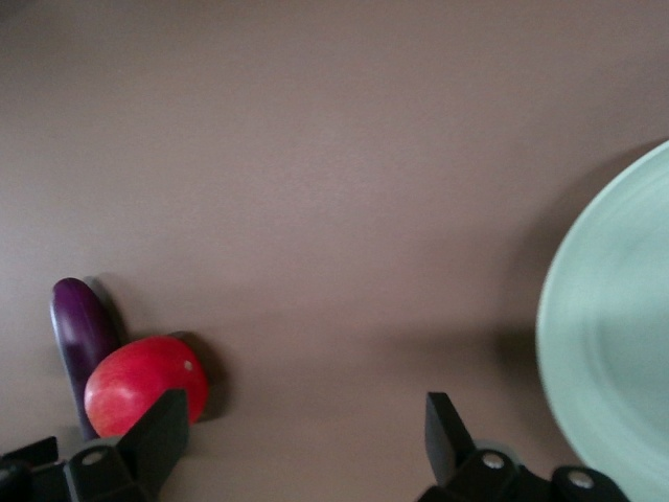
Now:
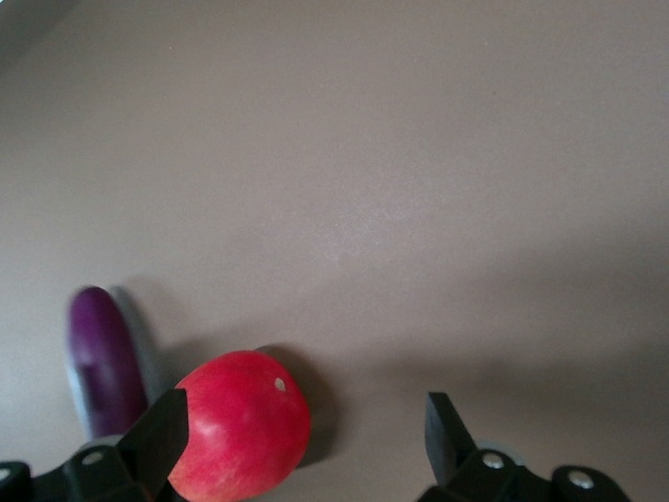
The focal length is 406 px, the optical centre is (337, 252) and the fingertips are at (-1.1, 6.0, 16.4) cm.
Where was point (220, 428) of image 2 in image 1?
[139, 394]
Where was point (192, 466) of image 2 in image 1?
[116, 419]
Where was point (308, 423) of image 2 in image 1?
[206, 393]
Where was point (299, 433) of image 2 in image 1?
[198, 400]
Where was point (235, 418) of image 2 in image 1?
[152, 388]
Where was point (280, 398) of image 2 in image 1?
[187, 375]
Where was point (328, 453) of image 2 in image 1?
[219, 415]
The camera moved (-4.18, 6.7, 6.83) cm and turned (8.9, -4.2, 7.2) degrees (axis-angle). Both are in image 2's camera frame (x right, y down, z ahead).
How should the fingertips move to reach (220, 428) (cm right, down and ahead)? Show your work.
In image 1: (139, 394)
Lens distortion: small
With the camera's turn undone = (139, 394) rotated by (-8.9, 4.2, -7.2) degrees = (185, 487)
Disparity in y = 487 - 428 = 59 px
Pixels from centre = 487 - 252 = 235 px
Depth = (focal length * move down - pixels from centre * move ahead) / disparity = (406 * 6.7 - 235 * 6.83) / 59 = (2720.2 - 1605.05) / 59 = 1115.15 / 59 = 18.9 cm
Right of the camera = (x - centre x) * depth / focal length = (220 - 337) * 18.9 / 406 = -5.4 cm
Down from the camera = (y - centre y) * depth / focal length = (428 - 252) * 18.9 / 406 = 8.2 cm
From the fingertips = (right, down, depth) - fingertips = (-5.4, 8.2, 18.9) - (-1.1, 6.0, 16.4) = (-4.3, 2.2, 2.5) cm
Between the fingers? no
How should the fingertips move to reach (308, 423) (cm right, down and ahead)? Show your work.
In image 1: (206, 393)
Lens distortion: small
With the camera's turn undone = (206, 393) rotated by (-8.9, 4.2, -7.2) degrees = (254, 479)
Disparity in y = 479 - 423 = 56 px
Pixels from centre = 479 - 252 = 227 px
Depth = (focal length * move down - pixels from centre * move ahead) / disparity = (406 * 6.7 - 227 * 6.83) / 56 = (2720.2 - 1550.41) / 56 = 1169.79 / 56 = 20.9 cm
Right of the camera = (x - centre x) * depth / focal length = (308 - 337) * 20.9 / 406 = -1.5 cm
Down from the camera = (y - centre y) * depth / focal length = (423 - 252) * 20.9 / 406 = 8.8 cm
From the fingertips = (right, down, depth) - fingertips = (-1.5, 8.8, 20.9) - (-1.1, 6.0, 16.4) = (-0.4, 2.8, 4.5) cm
Between the fingers? no
